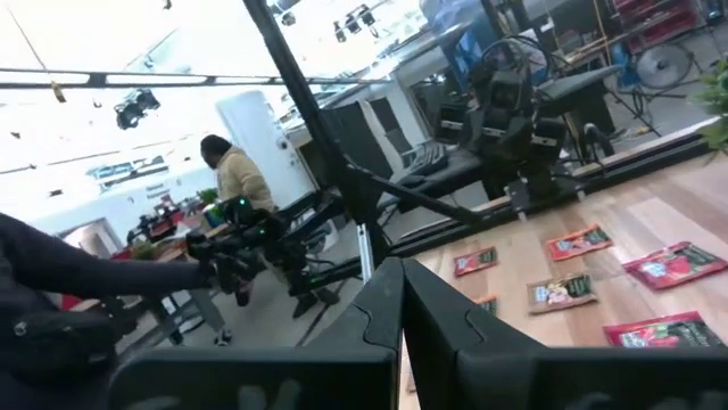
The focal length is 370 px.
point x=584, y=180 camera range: 27 inches
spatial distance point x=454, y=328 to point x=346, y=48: 207 inches
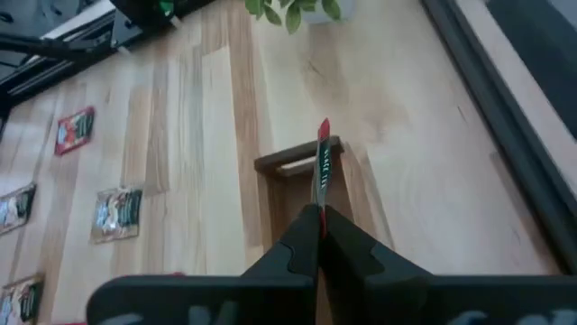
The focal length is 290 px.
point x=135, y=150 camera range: 15 inches
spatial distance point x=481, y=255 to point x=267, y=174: 7 inches
